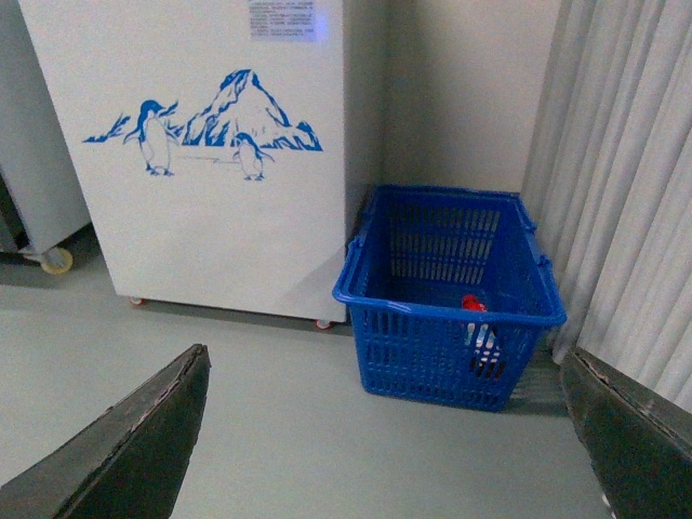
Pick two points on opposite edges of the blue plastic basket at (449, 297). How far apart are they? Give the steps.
Actual size ≈ 32.7 cm
Edges: (336, 286), (563, 308)
Size in pixels = sqrt((563 - 336)^2 + (308 - 286)^2) = 228 px
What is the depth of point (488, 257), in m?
1.01
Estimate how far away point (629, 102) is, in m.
0.59
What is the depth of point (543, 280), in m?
0.65
